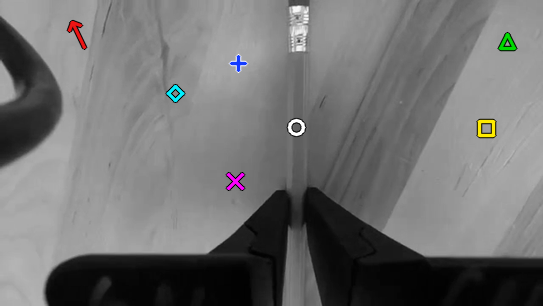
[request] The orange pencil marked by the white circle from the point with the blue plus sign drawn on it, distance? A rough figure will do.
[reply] Close to 1 in.
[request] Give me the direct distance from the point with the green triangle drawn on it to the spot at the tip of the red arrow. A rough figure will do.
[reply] They're about 5 in apart.
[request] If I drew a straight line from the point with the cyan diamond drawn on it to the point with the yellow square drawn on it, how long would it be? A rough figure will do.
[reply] My estimate is 4 in.
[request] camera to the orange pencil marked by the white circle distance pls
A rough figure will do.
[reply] About 3 in from the camera.
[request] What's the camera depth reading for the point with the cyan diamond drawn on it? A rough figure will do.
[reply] It's 4 in away.
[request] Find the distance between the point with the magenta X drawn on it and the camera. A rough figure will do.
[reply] Maybe 4 in.
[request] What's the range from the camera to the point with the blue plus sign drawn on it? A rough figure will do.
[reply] Somewhere near 4 in.
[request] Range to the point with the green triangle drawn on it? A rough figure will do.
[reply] 3 in or so.
